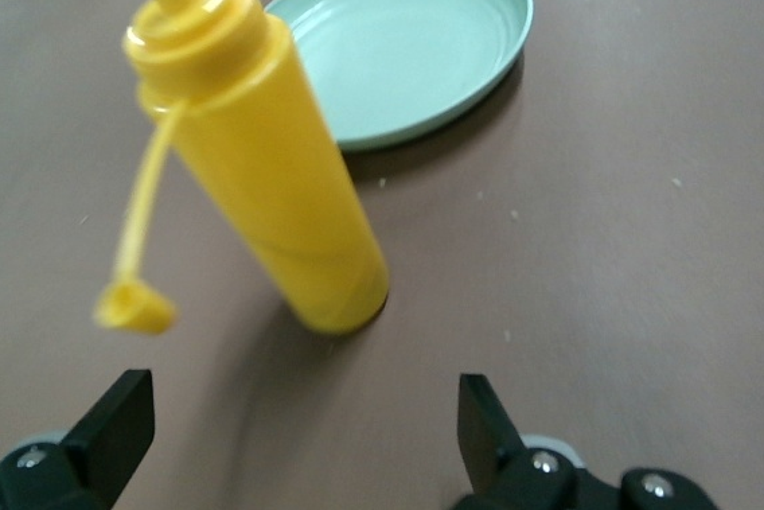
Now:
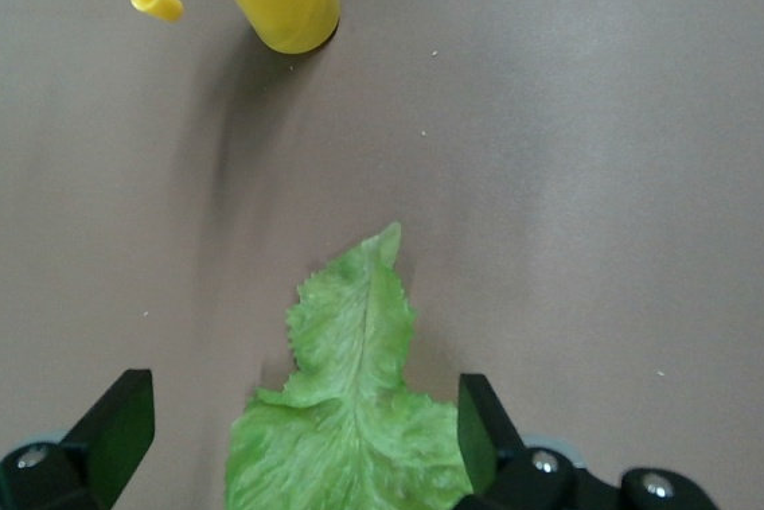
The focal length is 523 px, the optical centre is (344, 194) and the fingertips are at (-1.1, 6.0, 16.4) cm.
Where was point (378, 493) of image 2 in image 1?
out of view
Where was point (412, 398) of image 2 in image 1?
out of view
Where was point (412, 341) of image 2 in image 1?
out of view
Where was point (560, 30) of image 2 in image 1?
[665, 310]
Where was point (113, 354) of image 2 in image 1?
out of view
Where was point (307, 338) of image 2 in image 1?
out of view
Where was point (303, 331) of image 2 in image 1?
out of view
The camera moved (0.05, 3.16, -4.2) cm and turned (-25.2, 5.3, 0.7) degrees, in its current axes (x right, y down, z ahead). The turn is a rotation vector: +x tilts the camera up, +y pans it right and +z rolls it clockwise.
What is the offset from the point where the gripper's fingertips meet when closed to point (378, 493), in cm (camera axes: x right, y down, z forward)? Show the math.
Same point in image 1: out of view, so can't triangulate
Depth ≈ 21.2 cm
Right of the camera = (x - centre x) × depth / focal length = (378 - 344) × 21.2 / 523 = 1.4 cm
Down from the camera = (y - centre y) × depth / focal length = (493 - 194) × 21.2 / 523 = 12.1 cm
Offset = (right, down, depth) - fingertips = (1.4, 12.1, 21.2) - (-1.1, 6.0, 16.4) = (2.5, 6.1, 4.8) cm
If I closed now, would that point be between the fingertips? no
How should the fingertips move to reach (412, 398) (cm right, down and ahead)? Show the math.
Same point in image 1: out of view, so can't triangulate
Depth ≈ 20.8 cm
Right of the camera = (x - centre x) × depth / focal length = (412 - 344) × 20.8 / 523 = 2.7 cm
Down from the camera = (y - centre y) × depth / focal length = (398 - 194) × 20.8 / 523 = 8.1 cm
Offset = (right, down, depth) - fingertips = (2.7, 8.1, 20.8) - (-1.1, 6.0, 16.4) = (3.8, 2.1, 4.4) cm
If I closed now, would that point be between the fingertips? no
